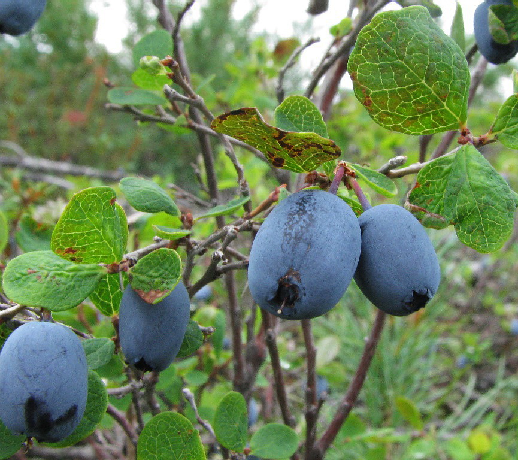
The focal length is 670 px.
From the camera's viewpoint, the closer of the thin twig seen at (276, 369) and the red berry stem seen at (359, 193) is the red berry stem.
The width of the ripe blueberry seen at (304, 256) is 1.1 centimeters.
Side to side, the width of the thin twig seen at (276, 369) is about 0.1 centimeters.
